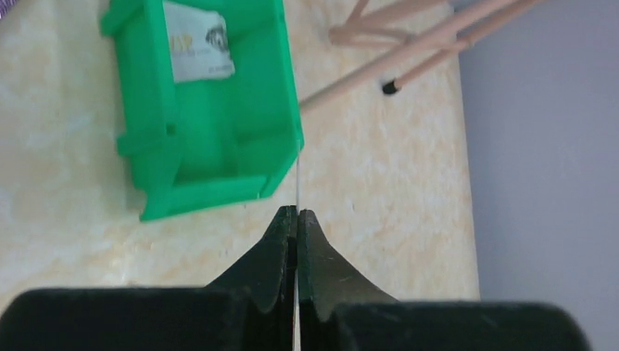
Looking through the camera, pixel (64, 149) is about 0.265 m away.
In this image, the depth of pixel (473, 52) is roughly 0.830 m.
As far as I can tell, pixel (432, 102) is 0.688 m from the camera.
